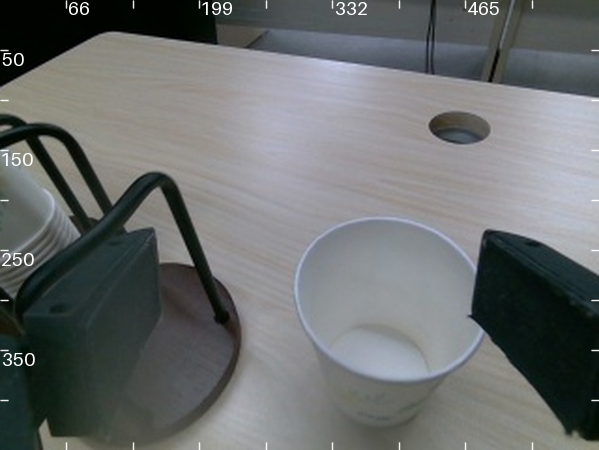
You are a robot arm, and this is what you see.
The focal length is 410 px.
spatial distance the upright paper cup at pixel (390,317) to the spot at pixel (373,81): 11 in
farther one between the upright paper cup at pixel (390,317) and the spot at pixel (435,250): The upright paper cup at pixel (390,317)
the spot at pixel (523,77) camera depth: 58 in
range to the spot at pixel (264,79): 18 in
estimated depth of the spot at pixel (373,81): 17 in
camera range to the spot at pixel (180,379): 8 in
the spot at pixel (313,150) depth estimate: 14 in
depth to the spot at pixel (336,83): 17 in
